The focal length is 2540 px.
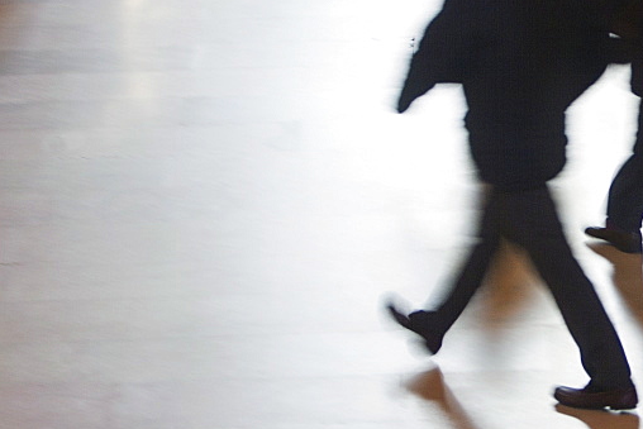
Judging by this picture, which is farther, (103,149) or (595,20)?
(103,149)

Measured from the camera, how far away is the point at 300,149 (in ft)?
29.2

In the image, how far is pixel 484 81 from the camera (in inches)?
231

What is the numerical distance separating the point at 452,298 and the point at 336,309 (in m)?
0.78

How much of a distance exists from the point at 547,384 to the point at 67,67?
11.5ft

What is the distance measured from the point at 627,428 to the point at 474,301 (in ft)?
3.42

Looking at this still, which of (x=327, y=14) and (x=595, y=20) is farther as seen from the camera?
(x=327, y=14)

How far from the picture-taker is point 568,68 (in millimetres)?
5947

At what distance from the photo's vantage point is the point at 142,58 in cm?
994

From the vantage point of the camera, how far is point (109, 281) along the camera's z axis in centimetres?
781

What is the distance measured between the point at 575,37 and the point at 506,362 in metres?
1.45

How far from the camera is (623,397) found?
6591 mm

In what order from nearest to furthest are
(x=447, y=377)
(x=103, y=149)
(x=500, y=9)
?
(x=500, y=9), (x=447, y=377), (x=103, y=149)

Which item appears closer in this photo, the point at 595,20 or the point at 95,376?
the point at 595,20

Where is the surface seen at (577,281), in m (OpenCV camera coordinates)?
(0.64, 0.17, 6.34)

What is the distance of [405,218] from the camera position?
822 cm

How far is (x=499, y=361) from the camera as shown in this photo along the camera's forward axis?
7.10 meters

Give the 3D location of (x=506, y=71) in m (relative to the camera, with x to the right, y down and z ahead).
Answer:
(0.42, -0.33, 5.80)

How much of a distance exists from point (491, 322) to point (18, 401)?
1.39m

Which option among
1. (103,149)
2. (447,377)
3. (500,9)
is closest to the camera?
(500,9)

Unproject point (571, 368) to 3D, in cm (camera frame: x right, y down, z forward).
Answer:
(69, 43, 702)

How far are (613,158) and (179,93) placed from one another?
1785mm

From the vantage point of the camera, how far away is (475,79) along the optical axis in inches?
233
